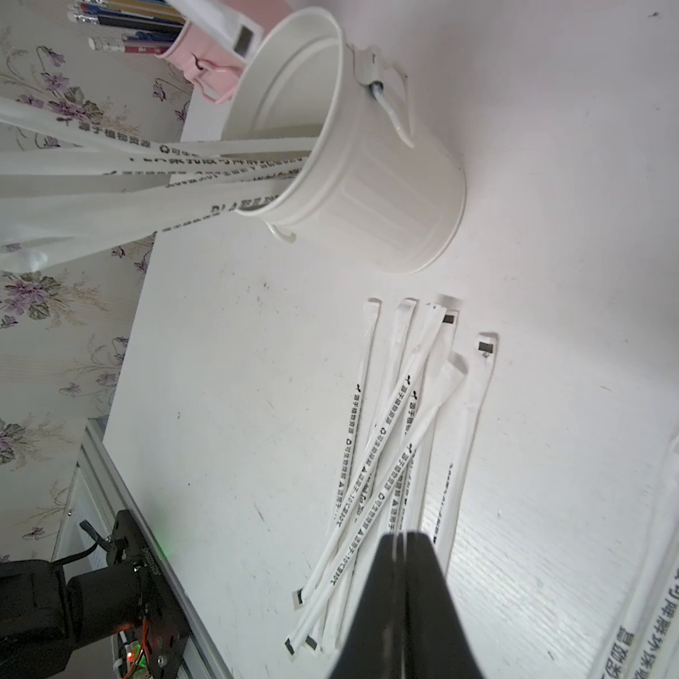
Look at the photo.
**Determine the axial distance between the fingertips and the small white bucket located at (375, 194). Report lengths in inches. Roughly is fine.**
Approx. 5 inches.

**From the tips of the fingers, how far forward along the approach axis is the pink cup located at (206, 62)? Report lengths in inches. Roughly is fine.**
The pink cup located at (206, 62) is 11 inches ahead.

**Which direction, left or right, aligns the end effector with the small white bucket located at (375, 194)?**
Going by the photo, left.

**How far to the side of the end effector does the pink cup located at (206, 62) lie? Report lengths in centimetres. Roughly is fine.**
That's 15 centimetres to the left.

